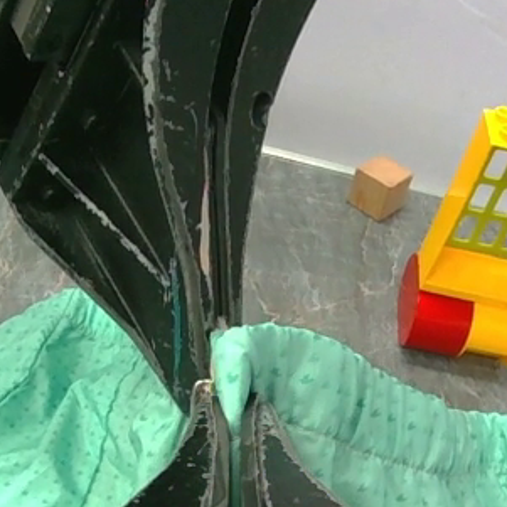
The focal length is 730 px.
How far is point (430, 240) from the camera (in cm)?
40.7
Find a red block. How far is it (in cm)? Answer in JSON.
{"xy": [435, 315], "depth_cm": 39.9}
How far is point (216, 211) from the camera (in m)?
0.180
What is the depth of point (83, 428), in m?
0.324
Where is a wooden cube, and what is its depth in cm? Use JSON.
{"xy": [381, 179], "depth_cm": 49.2}
